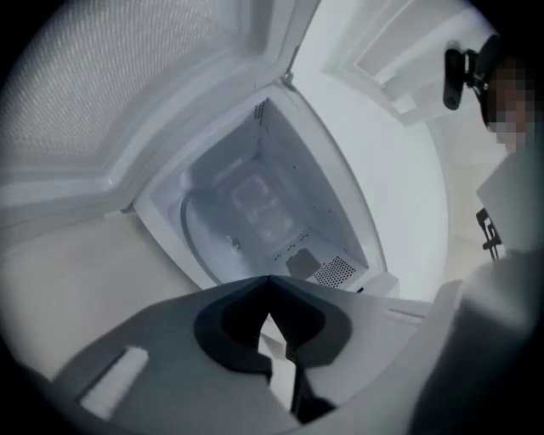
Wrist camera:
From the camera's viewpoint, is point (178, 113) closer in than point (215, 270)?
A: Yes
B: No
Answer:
A
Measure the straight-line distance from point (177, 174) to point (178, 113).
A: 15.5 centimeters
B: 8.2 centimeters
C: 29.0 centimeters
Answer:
B
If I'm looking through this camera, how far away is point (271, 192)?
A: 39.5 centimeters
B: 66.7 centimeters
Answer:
A
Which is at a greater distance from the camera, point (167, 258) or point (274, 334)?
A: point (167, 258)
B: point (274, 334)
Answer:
B
